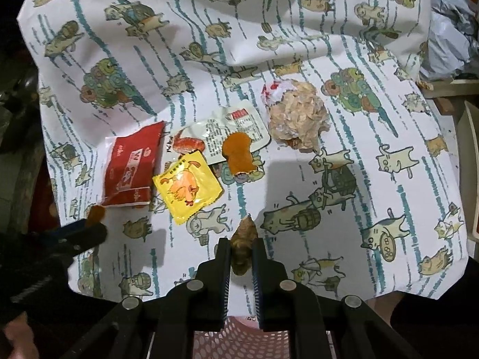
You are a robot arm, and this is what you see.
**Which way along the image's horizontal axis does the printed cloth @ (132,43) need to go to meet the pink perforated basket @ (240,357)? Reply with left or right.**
right

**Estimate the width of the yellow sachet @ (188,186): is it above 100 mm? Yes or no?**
No.

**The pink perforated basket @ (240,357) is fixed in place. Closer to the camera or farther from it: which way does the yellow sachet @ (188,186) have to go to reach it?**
farther

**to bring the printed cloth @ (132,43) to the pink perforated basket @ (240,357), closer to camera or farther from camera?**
farther

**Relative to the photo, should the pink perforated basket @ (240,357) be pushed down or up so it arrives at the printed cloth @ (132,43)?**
up

